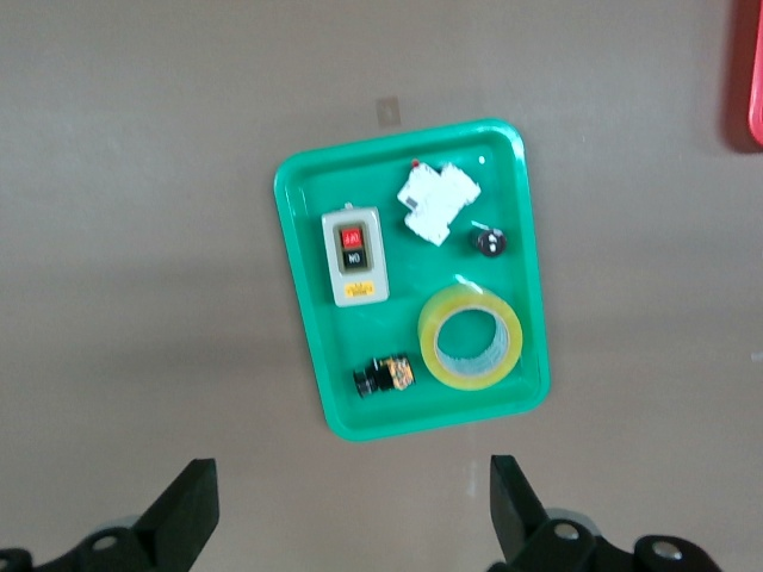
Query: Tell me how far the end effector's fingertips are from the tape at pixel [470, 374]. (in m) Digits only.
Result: 0.365
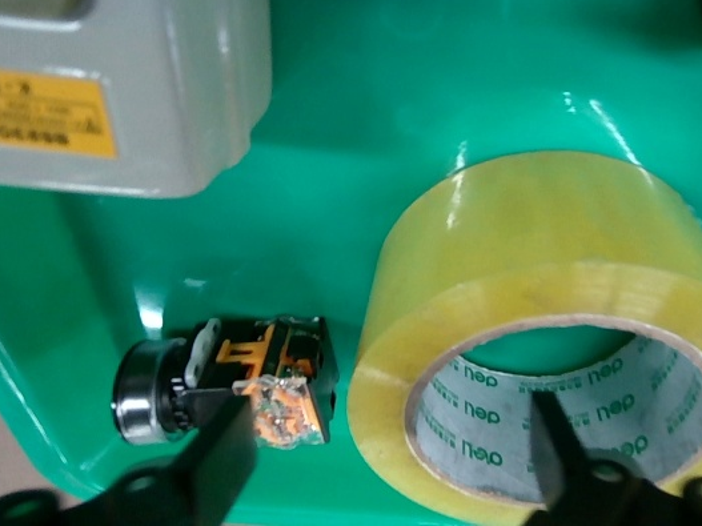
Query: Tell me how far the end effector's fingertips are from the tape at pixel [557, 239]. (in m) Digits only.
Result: 0.086
